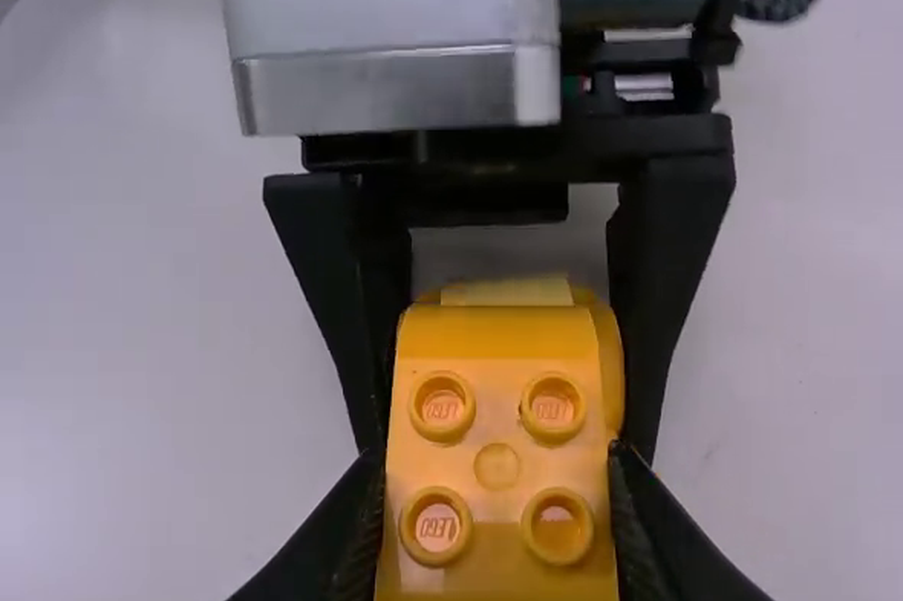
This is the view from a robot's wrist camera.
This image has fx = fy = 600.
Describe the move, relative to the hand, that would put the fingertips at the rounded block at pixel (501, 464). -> Right 0.1 centimeters, up 1.0 centimeters, back 0.7 centimeters.
